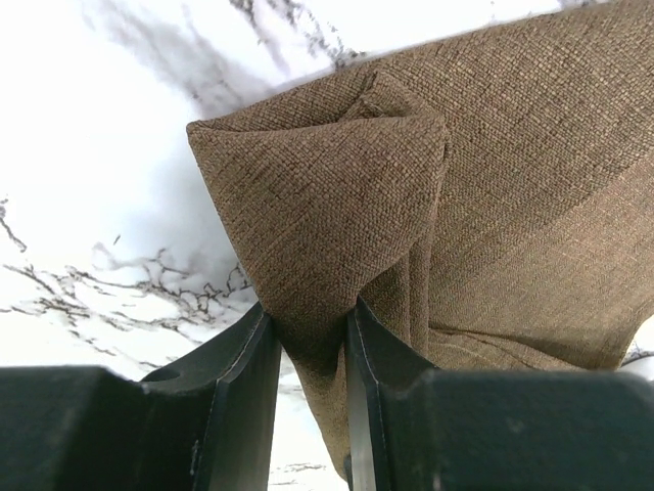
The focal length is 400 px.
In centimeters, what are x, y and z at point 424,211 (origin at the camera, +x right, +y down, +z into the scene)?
(2.9, -1.2, 12.3)

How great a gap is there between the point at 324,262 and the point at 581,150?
0.315 ft

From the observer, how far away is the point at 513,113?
0.405 ft

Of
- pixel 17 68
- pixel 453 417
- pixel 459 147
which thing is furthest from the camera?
pixel 459 147

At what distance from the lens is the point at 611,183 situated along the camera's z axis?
0.533 ft

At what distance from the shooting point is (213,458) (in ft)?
0.199

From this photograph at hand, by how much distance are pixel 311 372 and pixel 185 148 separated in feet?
0.298

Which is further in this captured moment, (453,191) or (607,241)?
(607,241)

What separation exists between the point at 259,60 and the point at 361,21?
0.028 m

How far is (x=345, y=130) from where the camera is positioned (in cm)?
10.9

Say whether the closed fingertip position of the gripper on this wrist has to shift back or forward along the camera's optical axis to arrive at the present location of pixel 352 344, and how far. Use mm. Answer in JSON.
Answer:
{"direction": "back", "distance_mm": 52}

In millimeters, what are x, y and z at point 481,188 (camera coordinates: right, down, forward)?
(53, -21, 138)

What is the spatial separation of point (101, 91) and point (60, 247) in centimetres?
4.9

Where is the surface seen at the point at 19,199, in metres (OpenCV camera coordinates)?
(-0.082, -0.013, 0.105)

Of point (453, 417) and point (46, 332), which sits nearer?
point (453, 417)

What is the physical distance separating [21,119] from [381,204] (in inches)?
3.62

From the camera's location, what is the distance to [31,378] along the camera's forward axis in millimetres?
33

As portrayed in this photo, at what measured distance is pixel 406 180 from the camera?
0.114 m

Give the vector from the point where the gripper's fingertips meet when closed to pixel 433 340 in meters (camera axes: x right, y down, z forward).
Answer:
(0.056, 0.024, 0.043)

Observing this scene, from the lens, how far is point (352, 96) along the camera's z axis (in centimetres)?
11.0

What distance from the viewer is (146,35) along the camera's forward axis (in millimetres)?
90

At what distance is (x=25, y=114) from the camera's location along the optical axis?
93mm

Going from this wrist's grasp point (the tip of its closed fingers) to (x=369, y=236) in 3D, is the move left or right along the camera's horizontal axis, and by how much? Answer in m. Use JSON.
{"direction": "right", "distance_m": 0.018}

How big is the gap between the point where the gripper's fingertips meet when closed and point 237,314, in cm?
2.9

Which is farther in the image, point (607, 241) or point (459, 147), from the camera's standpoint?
point (607, 241)

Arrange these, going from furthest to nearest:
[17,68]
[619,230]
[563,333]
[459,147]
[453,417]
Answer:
[563,333], [619,230], [459,147], [17,68], [453,417]
